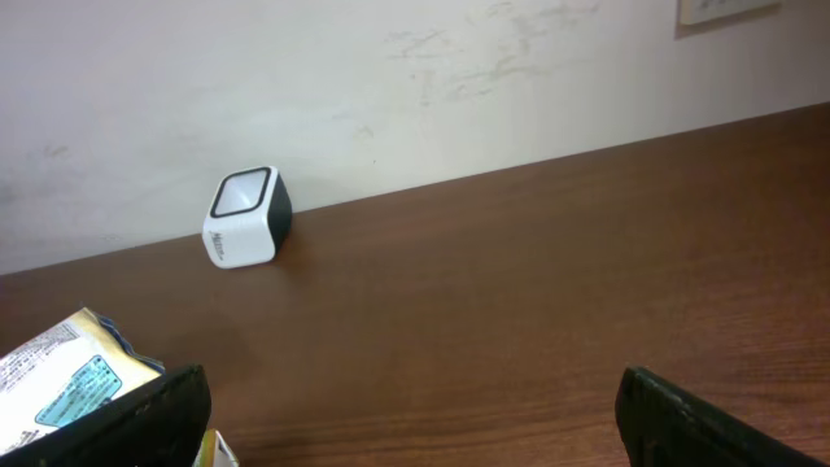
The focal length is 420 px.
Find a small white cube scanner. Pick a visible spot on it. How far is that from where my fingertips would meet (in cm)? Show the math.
Where the fingertips would meet: pixel (410, 386), depth ≈ 9.5 cm
Small white cube scanner: pixel (247, 226), depth ≈ 51.1 cm
Ahead = object depth − fingertip depth = 51.1 − 9.5 = 41.6 cm
Right of the fingertips ≈ -19.9 cm
Down from the fingertips ≈ -4.2 cm
Distance = √(ahead² + right² + down²) = √(41.6² + (-19.9)² + (-4.2)²) = 46.3 cm
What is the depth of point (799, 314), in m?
0.285
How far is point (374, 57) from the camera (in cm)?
54.3
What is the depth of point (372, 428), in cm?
28.7
